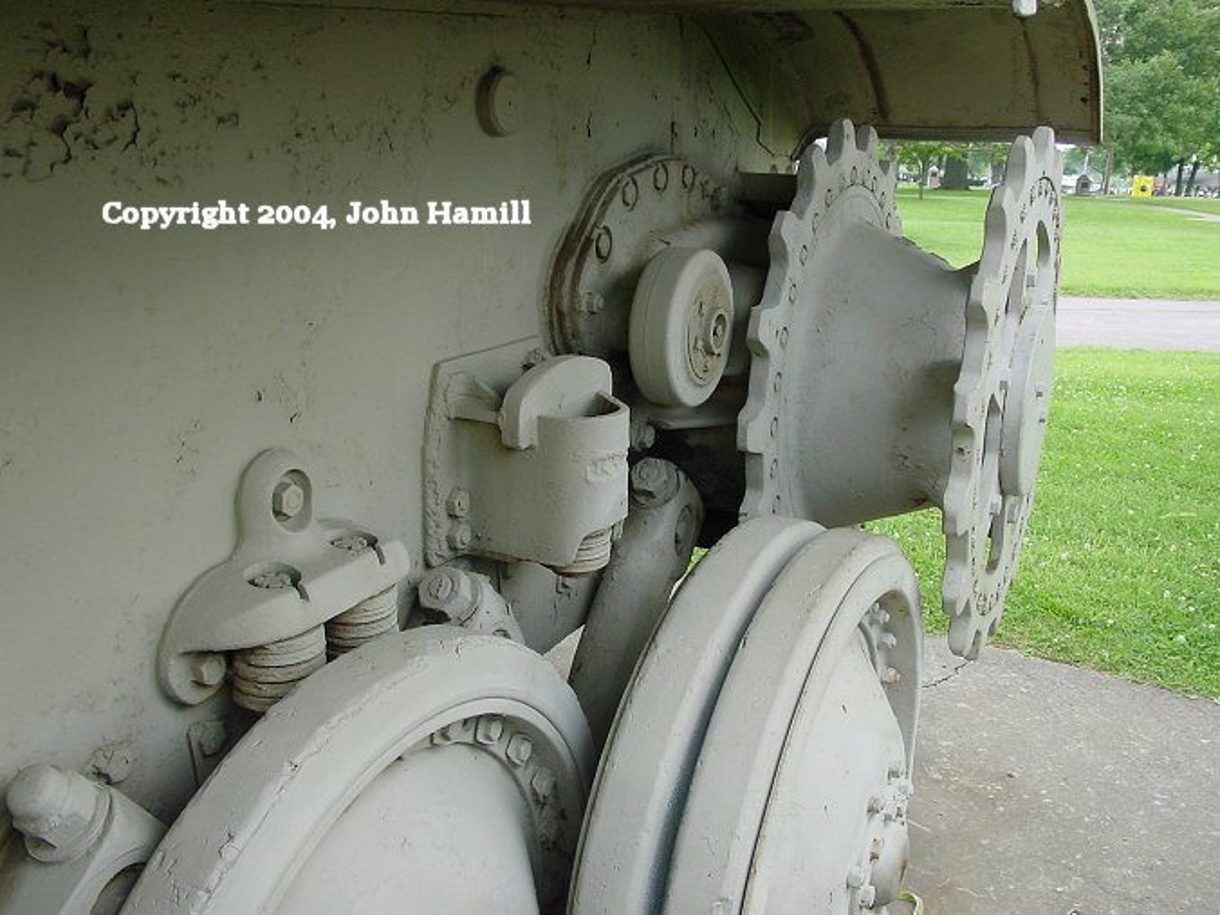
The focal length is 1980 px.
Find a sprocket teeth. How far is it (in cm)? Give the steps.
Location: (979, 388)
Edges: (961, 652), (1022, 139)
Span in the image = √((1022 - 961)² + (652 - 139)²) = 517 px
Real span ≈ 62.0 cm
Depth = focal length × real span / span in the image = 1980 × 62.0 / 517 = 237.4 cm
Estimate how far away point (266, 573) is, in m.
1.913
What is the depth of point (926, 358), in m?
2.497
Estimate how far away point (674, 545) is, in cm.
261.7
